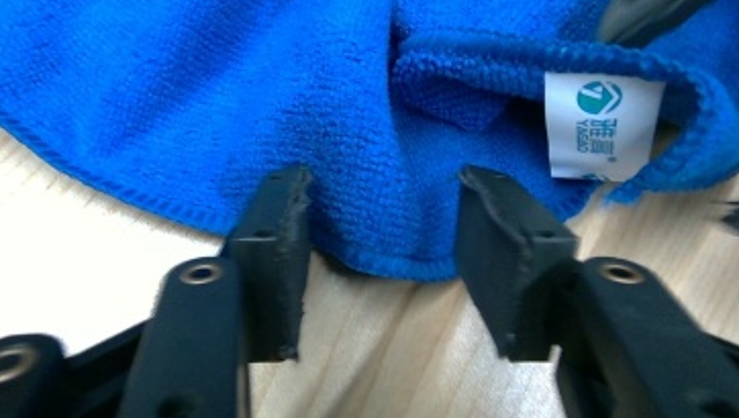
the white label at <601, 125> ↔ the spot at pixel <354, 398> distance: 8.4cm.
distance from the spot at pixel <141, 78> to the spot at pixel <691, 51>: 14.8cm.
viewer distance to the white label at <601, 125>: 10.5cm.
